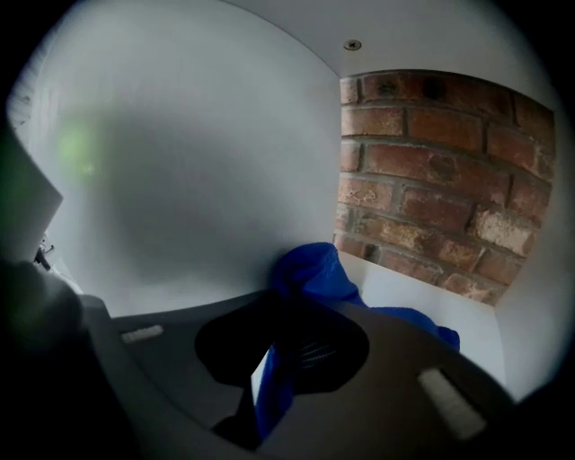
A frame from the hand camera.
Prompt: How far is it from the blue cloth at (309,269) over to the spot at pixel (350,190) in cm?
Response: 18.9

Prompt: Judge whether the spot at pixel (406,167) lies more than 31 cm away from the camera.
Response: No.

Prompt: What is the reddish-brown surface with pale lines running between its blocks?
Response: A brick wall.

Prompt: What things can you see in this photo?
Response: A dark gripper, a blue cloth, white panels, and a patch of brick wall.

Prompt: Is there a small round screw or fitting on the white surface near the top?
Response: Yes, there is.

